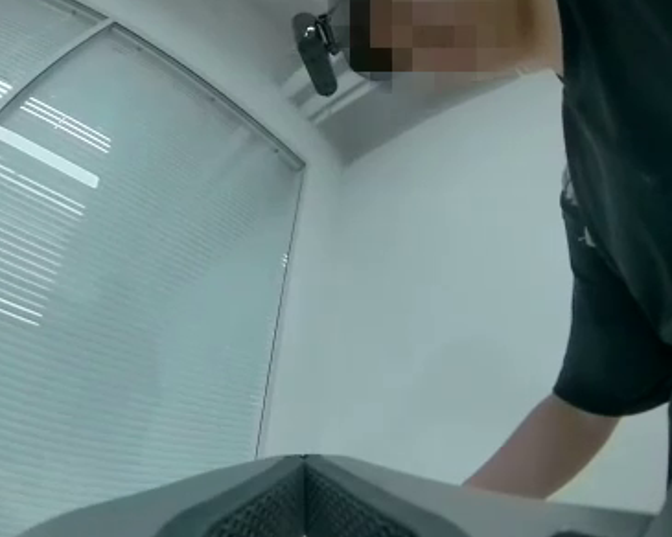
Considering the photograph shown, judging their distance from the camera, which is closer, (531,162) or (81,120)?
(81,120)

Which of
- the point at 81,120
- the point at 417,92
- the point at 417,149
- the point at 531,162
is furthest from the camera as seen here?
the point at 417,92

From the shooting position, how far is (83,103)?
0.616 metres

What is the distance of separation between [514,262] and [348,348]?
0.667 meters

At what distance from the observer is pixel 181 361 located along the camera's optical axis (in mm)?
667

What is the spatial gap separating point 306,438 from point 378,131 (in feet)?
5.403

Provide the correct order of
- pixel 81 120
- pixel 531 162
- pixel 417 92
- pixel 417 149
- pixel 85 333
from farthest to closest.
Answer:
pixel 417 92 → pixel 417 149 → pixel 531 162 → pixel 81 120 → pixel 85 333

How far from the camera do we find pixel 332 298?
1.238 m

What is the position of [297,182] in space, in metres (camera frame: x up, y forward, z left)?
(0.420, 1.337, 0.180)

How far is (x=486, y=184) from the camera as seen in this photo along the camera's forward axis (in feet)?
3.419

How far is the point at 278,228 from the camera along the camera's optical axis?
1.143 metres

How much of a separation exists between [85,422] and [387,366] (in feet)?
3.037

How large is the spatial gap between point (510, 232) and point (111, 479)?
1.388 m

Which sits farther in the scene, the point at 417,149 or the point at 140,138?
the point at 417,149

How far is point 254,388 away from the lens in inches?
32.52

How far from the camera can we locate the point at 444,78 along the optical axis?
149.4 centimetres

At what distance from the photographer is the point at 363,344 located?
1.038 meters

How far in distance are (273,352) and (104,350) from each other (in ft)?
1.768

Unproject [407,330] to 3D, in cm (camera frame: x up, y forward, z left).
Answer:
(-21.4, 96.6, -25.8)

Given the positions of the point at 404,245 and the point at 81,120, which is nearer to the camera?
the point at 81,120

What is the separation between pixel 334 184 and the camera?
61.01 inches

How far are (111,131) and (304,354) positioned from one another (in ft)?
3.374

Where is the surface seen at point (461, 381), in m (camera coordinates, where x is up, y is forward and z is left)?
(-0.332, 0.779, -0.392)
